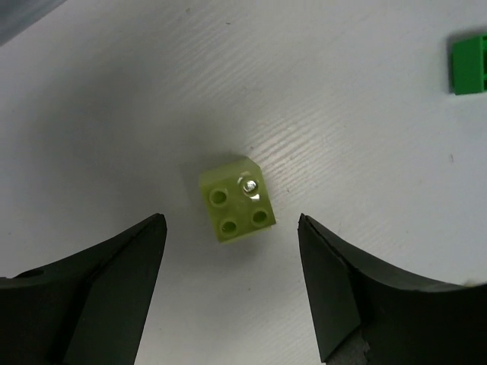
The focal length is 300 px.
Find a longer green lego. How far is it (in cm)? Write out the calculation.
Position in the image: (469, 57)
Edges: (469, 39), (469, 93)
Span in the image = 93 - 39 = 54 px
True span ≈ 3.1 cm
Depth = focal length · true span / span in the image = 300 · 3.1 / 54 = 17.2 cm
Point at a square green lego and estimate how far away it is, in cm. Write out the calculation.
Position in the image: (236, 195)
Edges: (208, 210), (266, 190)
Span in the image = √((266 - 208)² + (210 - 190)²) = 61 px
True span ≈ 3.0 cm
Depth = focal length · true span / span in the image = 300 · 3.0 / 61 = 14.8 cm
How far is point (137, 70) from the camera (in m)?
0.163
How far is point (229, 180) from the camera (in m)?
0.144
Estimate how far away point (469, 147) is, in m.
0.199
